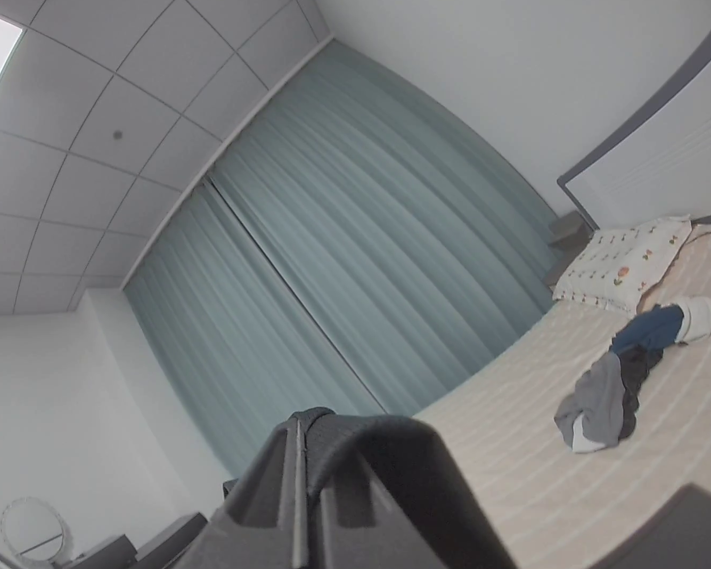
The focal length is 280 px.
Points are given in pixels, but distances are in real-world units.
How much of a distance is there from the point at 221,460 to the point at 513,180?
10.710 feet

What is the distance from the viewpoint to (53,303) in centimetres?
170.5

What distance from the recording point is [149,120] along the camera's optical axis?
54.23 inches

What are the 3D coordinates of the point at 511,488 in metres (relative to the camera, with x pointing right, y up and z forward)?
(0.426, -0.518, 0.591)

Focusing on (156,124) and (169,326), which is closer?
(156,124)

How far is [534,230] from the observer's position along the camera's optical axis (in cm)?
169.6

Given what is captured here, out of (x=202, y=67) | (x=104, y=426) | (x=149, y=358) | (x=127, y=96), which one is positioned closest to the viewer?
(x=127, y=96)

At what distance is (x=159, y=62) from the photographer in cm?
111.4

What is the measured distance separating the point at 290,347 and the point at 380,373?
67.3 centimetres

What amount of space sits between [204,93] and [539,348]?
2.548 m

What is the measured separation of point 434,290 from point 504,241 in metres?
0.542

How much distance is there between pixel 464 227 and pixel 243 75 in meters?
1.946

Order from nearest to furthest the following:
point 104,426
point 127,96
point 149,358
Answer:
point 127,96
point 104,426
point 149,358

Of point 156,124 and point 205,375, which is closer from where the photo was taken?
point 156,124

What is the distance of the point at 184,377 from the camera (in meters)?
2.197

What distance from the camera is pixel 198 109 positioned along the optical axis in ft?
5.303

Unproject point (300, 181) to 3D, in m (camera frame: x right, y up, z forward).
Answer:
(-0.397, 0.768, 1.958)

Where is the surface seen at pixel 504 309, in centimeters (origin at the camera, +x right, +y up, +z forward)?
(94.2, -15.5, 167.7)

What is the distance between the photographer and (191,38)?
114.2 centimetres

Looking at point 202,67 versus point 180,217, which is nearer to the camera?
point 202,67

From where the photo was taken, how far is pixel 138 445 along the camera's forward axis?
1781 millimetres

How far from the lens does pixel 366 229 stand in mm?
1858

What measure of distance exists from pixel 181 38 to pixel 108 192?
1.267 m
